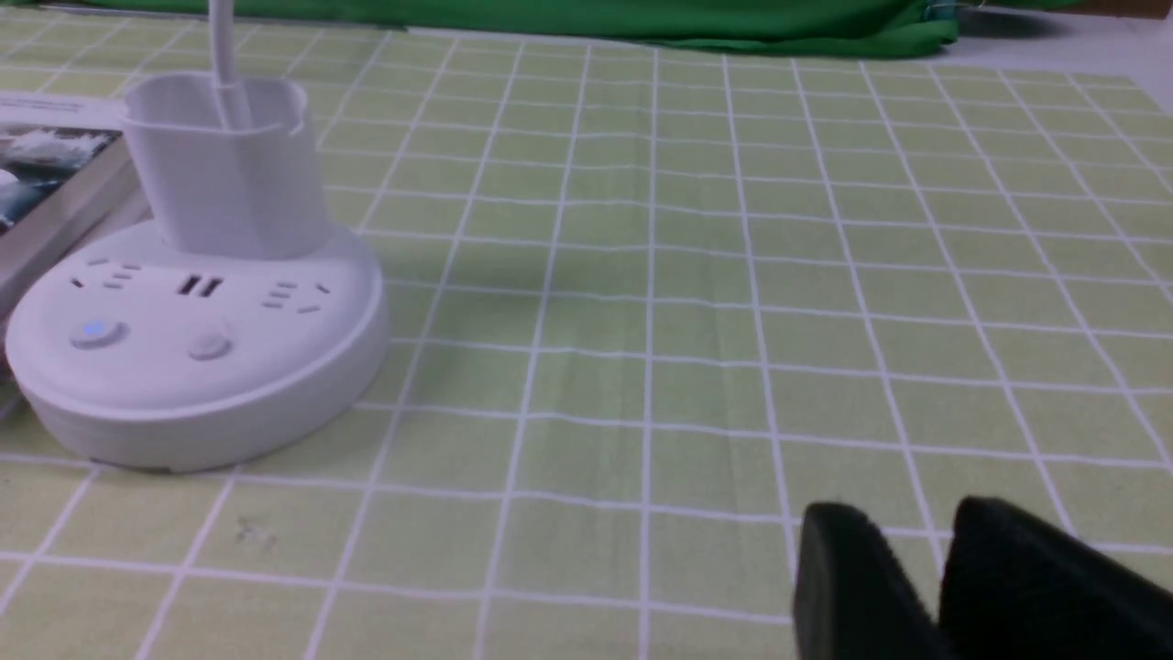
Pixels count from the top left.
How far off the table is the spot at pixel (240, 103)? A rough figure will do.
about 9 cm
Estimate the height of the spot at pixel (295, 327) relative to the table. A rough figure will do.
about 3 cm
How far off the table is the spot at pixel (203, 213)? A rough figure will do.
about 5 cm
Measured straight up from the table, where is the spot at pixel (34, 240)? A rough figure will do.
about 3 cm
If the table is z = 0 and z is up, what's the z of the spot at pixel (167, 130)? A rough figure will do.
about 9 cm
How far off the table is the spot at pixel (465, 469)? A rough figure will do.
about 0 cm
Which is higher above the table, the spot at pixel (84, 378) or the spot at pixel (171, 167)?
the spot at pixel (171, 167)
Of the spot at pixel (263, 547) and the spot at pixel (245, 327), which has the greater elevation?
the spot at pixel (245, 327)
